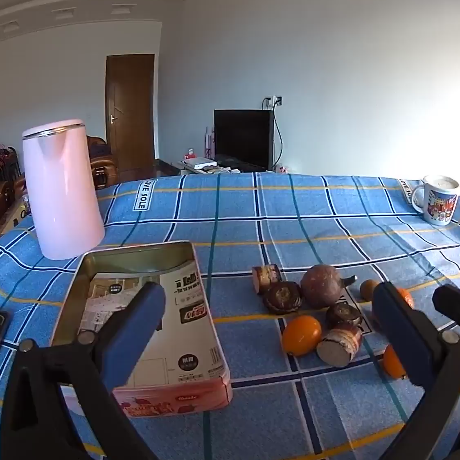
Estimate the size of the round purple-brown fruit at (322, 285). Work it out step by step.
Physical size ≈ 4.7 cm
Opposite edges: (308, 303), (336, 269)
Size in the image = √((336 − 308)² + (303 − 269)²) = 44 px
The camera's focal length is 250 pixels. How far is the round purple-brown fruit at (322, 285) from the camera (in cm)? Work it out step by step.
Distance from the camera = focal length × physical size ÷ size in the image = 250 × 4.7 ÷ 44 = 26.7 cm
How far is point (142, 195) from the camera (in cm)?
46.9
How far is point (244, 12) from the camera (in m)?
1.74
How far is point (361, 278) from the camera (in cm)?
31.4
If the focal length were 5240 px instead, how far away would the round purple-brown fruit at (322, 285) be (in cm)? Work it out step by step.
Distance from the camera = focal length × physical size ÷ size in the image = 5240 × 4.7 ÷ 44 = 559.7 cm
